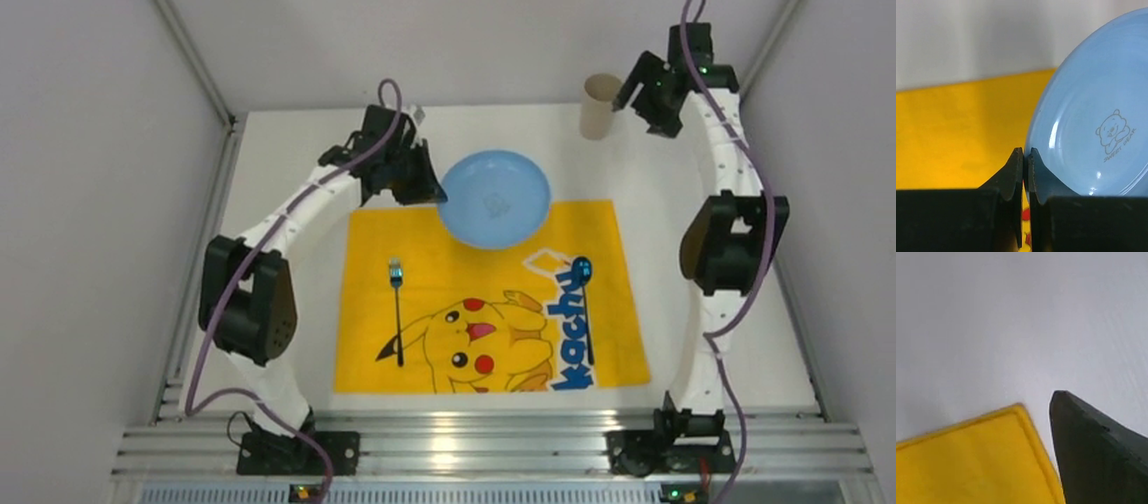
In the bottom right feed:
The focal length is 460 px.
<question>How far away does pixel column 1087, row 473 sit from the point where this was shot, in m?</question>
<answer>About 0.120 meters.</answer>
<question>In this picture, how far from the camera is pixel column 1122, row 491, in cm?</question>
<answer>9.8 centimeters.</answer>
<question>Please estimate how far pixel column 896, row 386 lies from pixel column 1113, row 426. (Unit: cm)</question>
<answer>25.8 centimeters or so.</answer>
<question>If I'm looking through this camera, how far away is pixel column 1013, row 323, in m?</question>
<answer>It's roughly 0.318 meters from the lens.</answer>
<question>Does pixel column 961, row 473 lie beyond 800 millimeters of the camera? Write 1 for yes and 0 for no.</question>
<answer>0</answer>
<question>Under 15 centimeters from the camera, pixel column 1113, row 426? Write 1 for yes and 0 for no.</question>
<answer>1</answer>
